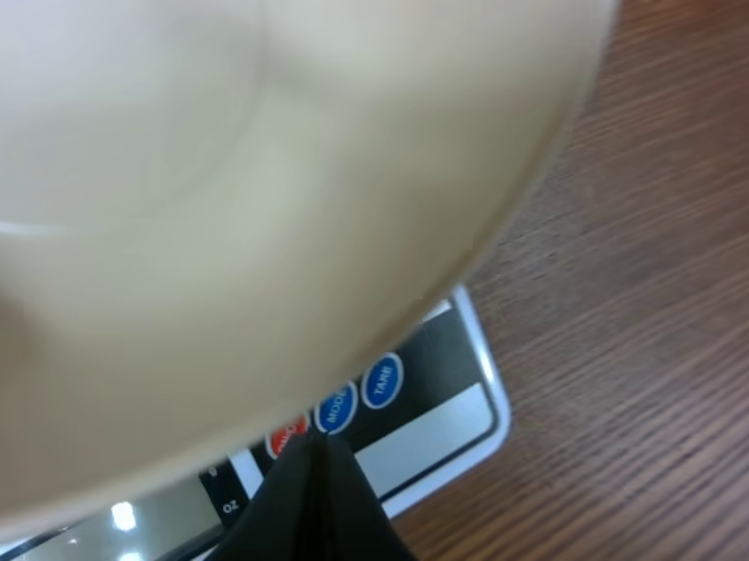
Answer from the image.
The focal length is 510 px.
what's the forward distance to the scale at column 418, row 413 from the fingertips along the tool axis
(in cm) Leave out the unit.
4.0
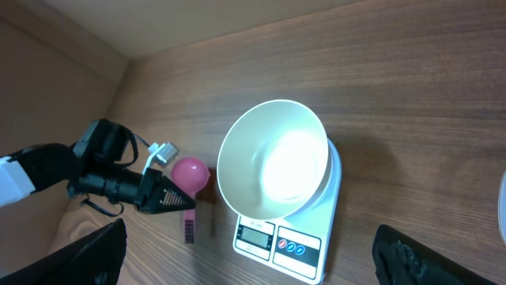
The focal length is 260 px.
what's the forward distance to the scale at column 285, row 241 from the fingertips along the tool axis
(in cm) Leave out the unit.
20.8
